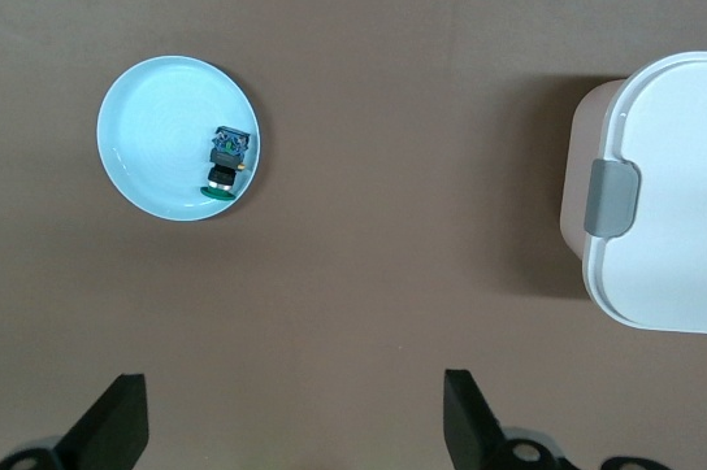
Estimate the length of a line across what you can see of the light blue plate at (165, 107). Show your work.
True size ≈ 18.4 cm
Edge pixels: (178, 56), (178, 220)
Apparent size = 220 − 56 = 164 px
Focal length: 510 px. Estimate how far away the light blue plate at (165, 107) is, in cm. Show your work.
Distance = focal length × true size ÷ apparent size = 510 × 18.4 ÷ 164 = 57.2 cm
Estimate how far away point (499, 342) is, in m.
0.610
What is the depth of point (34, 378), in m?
0.659
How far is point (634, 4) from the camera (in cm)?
52.0
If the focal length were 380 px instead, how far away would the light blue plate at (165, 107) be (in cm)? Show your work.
Distance = focal length × true size ÷ apparent size = 380 × 18.4 ÷ 164 = 42.6 cm
